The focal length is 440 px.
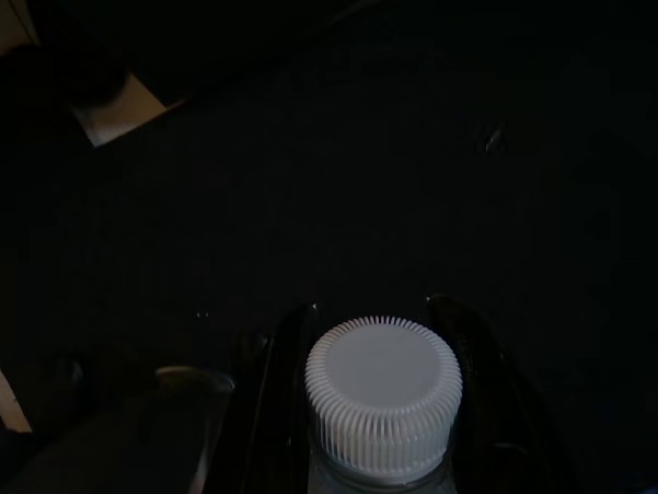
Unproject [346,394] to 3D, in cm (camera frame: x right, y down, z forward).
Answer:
(0.3, 2.4, 7.2)

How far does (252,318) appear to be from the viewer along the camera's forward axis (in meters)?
0.61

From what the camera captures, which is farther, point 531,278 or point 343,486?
point 531,278

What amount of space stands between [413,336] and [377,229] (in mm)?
541

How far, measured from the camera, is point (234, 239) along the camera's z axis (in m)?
0.62

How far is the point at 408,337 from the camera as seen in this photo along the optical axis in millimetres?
80

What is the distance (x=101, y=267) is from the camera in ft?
2.06

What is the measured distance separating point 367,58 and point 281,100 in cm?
13.7

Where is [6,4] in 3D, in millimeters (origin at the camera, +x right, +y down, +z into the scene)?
(-484, -362, 657)

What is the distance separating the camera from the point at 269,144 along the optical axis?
2.055 ft

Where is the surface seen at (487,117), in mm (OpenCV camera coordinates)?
(224, -183, 616)

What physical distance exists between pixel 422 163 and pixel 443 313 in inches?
21.63

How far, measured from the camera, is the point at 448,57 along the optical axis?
62.4 centimetres

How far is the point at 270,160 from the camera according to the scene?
629 millimetres

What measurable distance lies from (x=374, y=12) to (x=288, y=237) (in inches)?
13.72

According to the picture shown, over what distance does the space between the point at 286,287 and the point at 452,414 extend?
0.55m

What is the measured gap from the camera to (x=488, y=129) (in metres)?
0.61

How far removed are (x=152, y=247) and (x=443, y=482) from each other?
607 mm

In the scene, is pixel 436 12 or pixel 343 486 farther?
pixel 436 12

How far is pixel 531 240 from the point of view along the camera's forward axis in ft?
2.01
